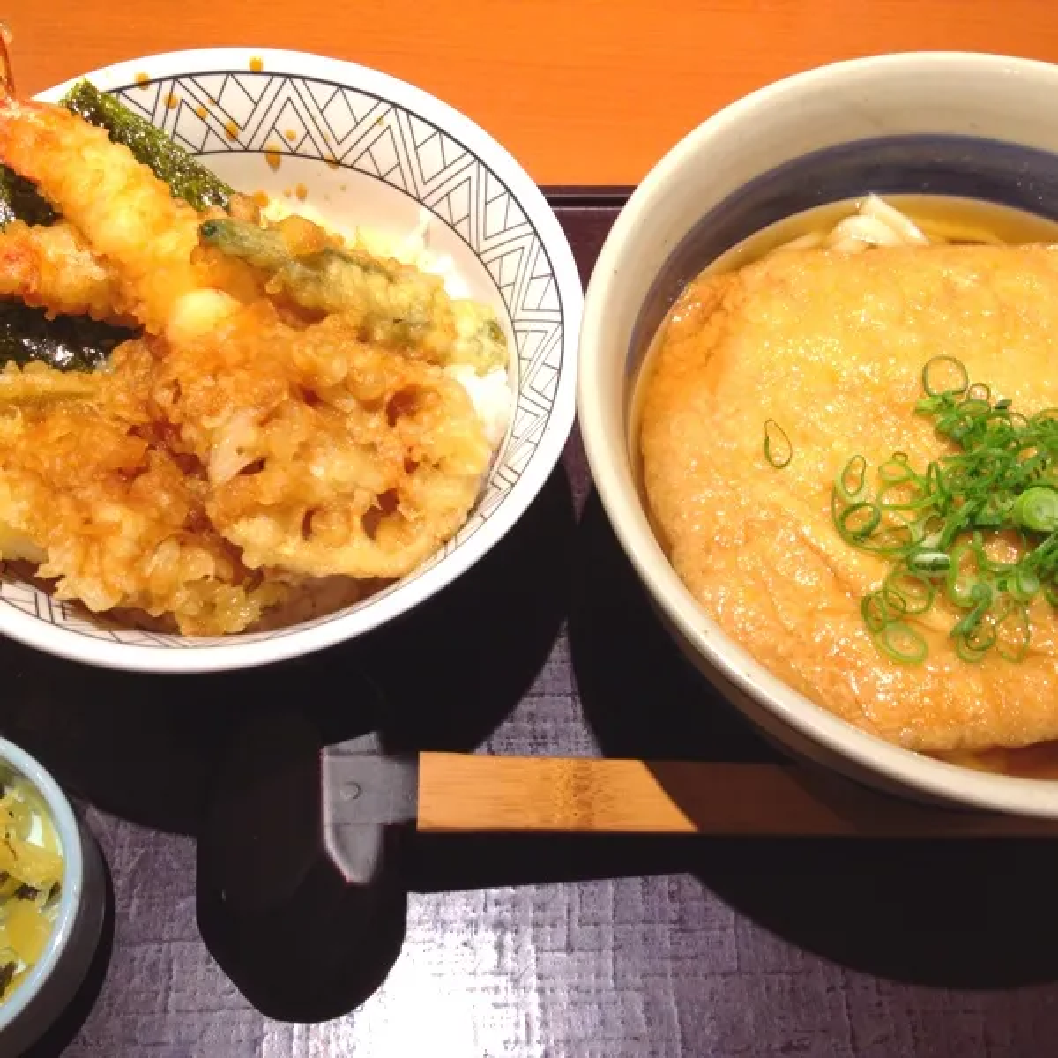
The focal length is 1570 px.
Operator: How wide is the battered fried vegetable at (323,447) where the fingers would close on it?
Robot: about 53 millimeters
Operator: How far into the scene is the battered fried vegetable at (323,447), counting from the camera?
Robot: about 346 millimeters
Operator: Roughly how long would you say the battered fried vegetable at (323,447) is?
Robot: about 76 millimeters
